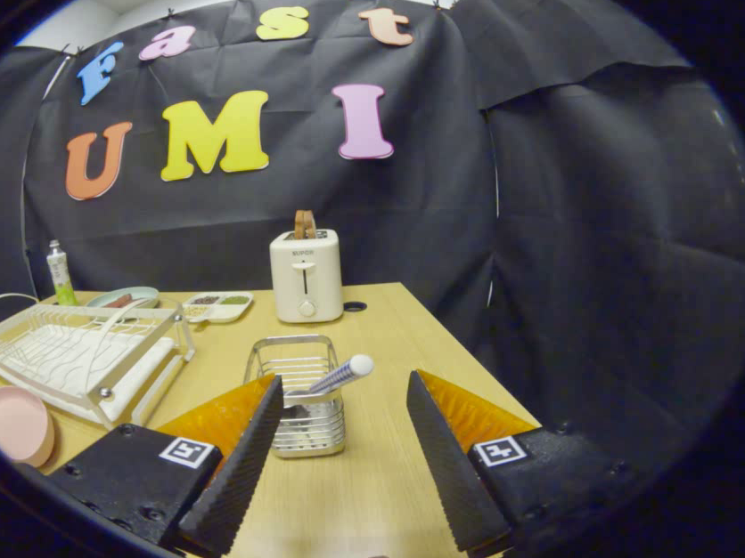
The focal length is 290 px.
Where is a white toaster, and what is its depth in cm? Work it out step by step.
Position in the image: (306, 257)
Edges: (271, 279), (340, 273)
Size in pixels = √((340 − 271)² + (279 − 273)²) = 69 px
Physical size ≈ 12.1 cm
Distance = focal length × physical size ÷ size in pixels = 290 × 12.1 ÷ 69 = 50.9 cm
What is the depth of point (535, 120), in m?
0.563
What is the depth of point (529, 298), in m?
0.721
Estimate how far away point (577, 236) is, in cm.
52.3
